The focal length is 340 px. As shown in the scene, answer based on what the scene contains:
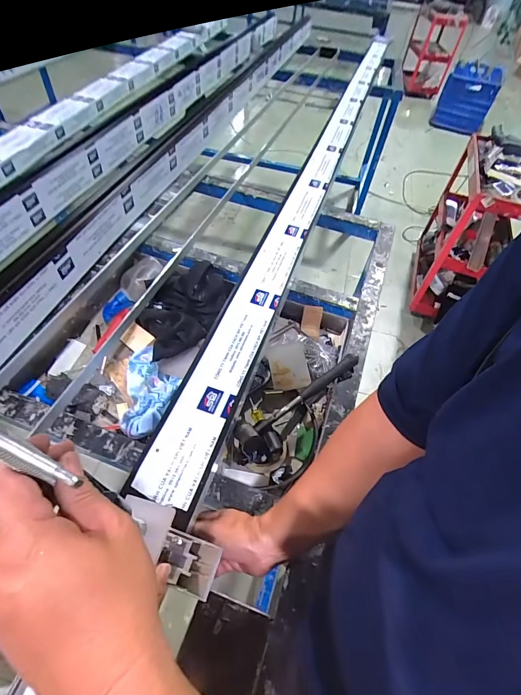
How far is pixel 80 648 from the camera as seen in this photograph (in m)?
0.165

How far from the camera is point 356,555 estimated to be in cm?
27.6

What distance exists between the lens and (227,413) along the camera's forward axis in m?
0.543

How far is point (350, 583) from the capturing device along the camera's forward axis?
10.27 inches

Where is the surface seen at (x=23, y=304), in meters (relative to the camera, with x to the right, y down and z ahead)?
(-0.430, -0.078, 0.623)

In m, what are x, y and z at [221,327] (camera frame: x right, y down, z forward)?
(-0.072, -0.037, 0.633)

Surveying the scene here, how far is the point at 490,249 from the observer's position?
167.5 centimetres

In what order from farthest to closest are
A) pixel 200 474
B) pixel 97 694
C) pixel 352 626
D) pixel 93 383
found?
pixel 93 383 → pixel 200 474 → pixel 352 626 → pixel 97 694

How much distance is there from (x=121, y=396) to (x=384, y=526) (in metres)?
0.580

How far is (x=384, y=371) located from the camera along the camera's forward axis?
1.692 meters

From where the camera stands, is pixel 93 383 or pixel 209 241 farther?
pixel 209 241

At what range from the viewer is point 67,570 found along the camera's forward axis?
0.174 metres

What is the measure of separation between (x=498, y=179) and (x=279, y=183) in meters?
1.581

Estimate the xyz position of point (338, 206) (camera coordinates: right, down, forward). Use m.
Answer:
(0.606, -1.093, 2.653)

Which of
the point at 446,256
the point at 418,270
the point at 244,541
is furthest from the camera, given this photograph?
the point at 418,270

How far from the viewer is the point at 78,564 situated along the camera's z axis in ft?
0.582

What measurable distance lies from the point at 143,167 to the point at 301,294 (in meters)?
0.544

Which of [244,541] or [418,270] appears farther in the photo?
[418,270]

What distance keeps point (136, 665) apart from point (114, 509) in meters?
0.079

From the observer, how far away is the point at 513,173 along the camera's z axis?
154.2 cm

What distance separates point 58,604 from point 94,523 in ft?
0.148

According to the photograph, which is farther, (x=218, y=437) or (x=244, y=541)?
(x=218, y=437)

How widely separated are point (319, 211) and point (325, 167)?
0.599 feet
